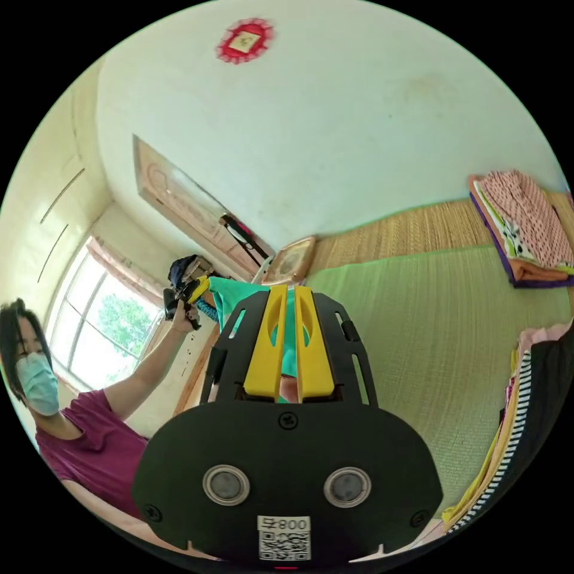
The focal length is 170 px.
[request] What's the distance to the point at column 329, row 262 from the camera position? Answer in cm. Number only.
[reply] 73.0
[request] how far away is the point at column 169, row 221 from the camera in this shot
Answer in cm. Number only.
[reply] 154.0
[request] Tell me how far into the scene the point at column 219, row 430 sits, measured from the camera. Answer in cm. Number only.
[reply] 3.9
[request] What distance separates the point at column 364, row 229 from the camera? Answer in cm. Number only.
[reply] 66.5
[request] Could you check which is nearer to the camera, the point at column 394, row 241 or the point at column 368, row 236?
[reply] point at column 394, row 241
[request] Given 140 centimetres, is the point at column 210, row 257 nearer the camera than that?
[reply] No
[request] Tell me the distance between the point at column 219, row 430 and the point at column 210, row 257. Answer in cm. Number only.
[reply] 214.1
